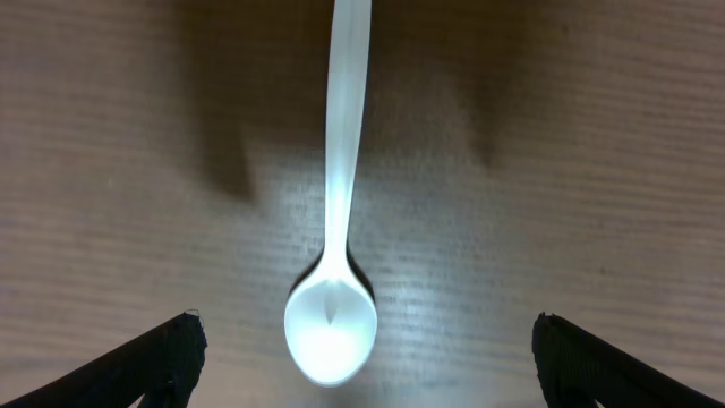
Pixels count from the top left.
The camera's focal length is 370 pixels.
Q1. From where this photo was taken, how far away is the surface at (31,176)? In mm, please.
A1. Approx. 126 mm

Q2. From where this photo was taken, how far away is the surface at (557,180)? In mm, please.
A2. Approx. 130 mm

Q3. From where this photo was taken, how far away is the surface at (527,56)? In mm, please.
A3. Approx. 114 mm

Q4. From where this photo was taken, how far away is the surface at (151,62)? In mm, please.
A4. Approx. 113 mm

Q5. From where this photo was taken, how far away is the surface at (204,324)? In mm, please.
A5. Approx. 151 mm

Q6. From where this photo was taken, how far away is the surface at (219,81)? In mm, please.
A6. Approx. 115 mm

